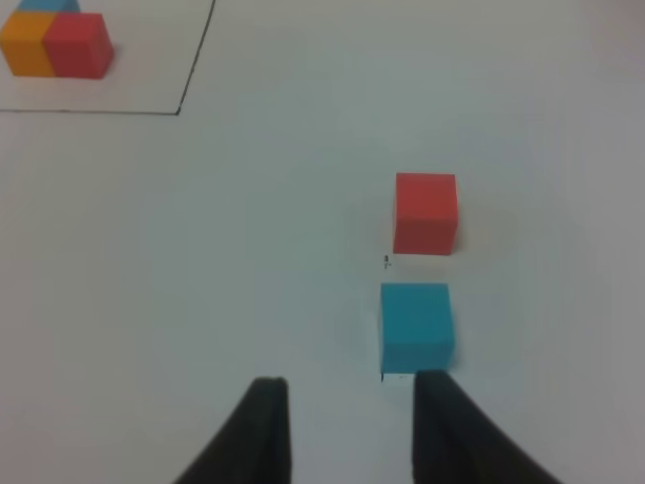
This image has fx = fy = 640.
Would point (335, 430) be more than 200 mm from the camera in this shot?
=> yes
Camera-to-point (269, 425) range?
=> 96 mm
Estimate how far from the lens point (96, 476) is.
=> 348 mm
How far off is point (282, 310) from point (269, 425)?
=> 319 mm
